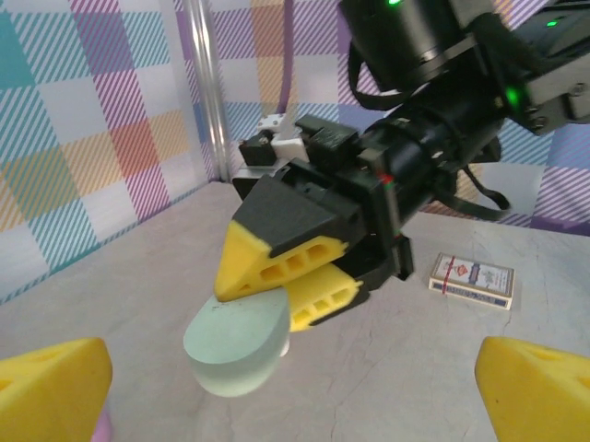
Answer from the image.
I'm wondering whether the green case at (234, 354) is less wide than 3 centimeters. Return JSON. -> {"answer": false}
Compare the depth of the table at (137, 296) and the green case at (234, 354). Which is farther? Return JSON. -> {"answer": "table"}
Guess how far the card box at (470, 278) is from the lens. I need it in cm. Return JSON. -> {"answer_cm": 42.7}
